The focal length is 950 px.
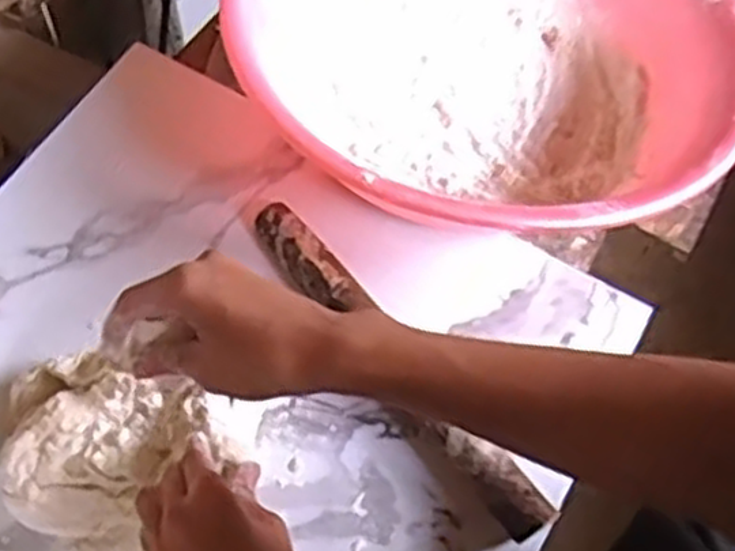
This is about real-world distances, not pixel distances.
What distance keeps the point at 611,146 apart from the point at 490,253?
16.3cm

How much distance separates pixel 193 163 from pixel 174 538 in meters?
0.369

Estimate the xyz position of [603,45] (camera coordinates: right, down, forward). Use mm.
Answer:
(214, -212, 895)

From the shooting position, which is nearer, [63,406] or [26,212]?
[63,406]

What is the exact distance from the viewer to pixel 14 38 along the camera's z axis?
106.4 cm

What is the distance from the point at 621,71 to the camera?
0.882 m

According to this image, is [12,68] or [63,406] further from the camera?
[12,68]

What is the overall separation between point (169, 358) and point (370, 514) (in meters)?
0.214

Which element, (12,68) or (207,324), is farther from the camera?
(12,68)

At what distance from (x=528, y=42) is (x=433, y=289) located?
11.31 inches

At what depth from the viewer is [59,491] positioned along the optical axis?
24.42 inches

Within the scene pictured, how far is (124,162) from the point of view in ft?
2.595

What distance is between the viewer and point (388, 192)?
663 millimetres

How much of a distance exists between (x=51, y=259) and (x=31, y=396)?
0.130 metres

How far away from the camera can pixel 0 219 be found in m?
0.741

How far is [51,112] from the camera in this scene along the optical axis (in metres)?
1.085

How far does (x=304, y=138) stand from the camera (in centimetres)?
68.5

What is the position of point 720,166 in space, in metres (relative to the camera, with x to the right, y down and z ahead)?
(0.244, -0.078, 0.703)

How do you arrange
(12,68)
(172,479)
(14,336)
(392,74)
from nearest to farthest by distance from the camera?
(172,479) → (14,336) → (392,74) → (12,68)

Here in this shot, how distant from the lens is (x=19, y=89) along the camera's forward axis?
3.530ft

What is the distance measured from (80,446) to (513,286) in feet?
1.159

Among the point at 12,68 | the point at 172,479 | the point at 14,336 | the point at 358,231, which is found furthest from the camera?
the point at 12,68

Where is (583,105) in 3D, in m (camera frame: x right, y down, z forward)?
(0.189, -0.152, 0.870)
